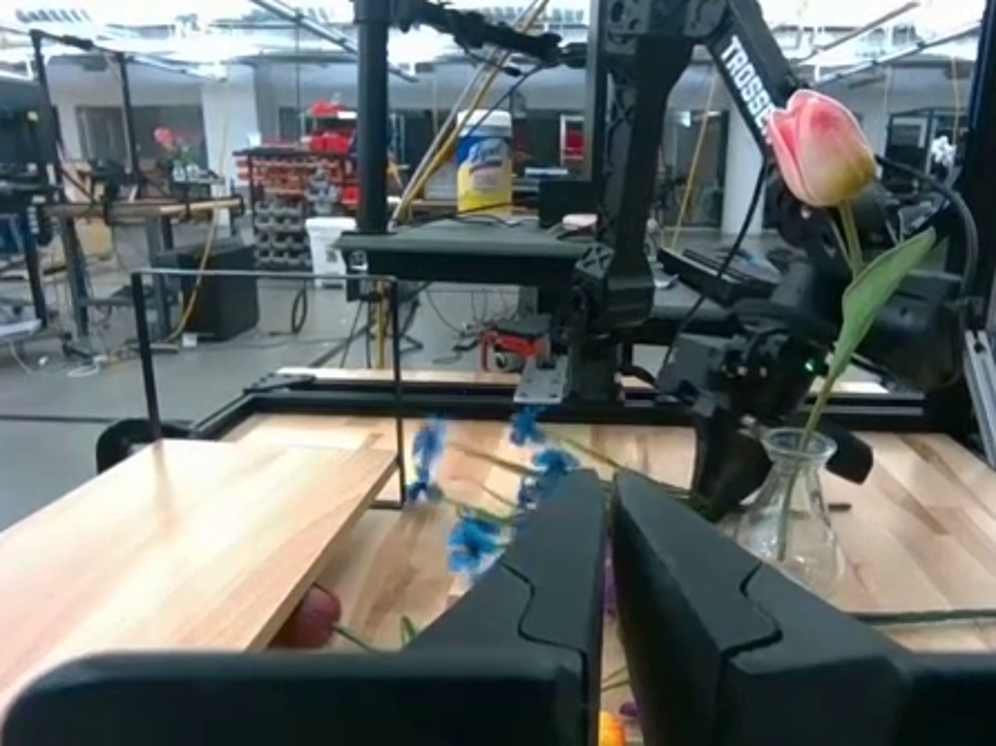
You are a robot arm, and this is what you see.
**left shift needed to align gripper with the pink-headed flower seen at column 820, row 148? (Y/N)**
N

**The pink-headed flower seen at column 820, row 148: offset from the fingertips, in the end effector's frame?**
right 16.7 centimeters / up 3.5 centimeters / forward 38.9 centimeters

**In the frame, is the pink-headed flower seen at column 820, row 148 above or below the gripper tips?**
above

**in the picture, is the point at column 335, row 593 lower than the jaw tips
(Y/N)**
Y

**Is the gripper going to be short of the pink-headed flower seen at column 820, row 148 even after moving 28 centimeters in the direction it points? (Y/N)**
Y

